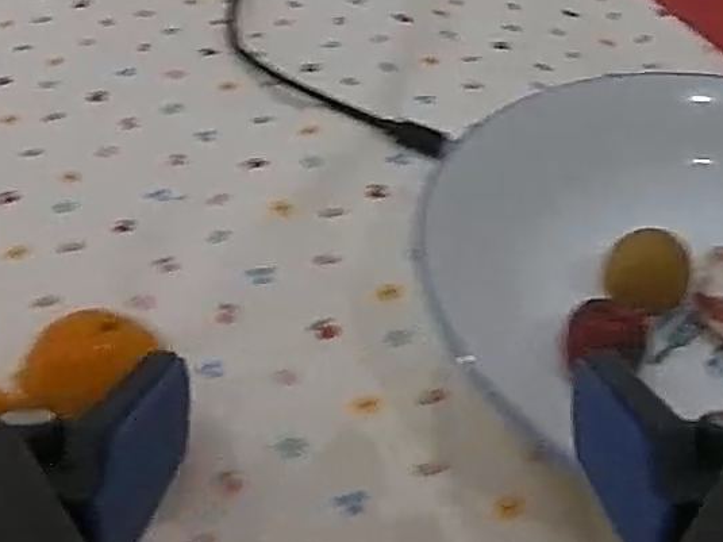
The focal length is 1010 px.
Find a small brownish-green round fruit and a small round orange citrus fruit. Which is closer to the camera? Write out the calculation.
Small brownish-green round fruit: at (647, 265), depth: about 28.4 cm
Small round orange citrus fruit: at (84, 350), depth: about 23.4 cm
Depths: 23.4 < 28.4
Closer to the camera: small round orange citrus fruit
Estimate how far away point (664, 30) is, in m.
0.462
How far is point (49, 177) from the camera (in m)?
0.345
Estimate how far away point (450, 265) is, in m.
0.267
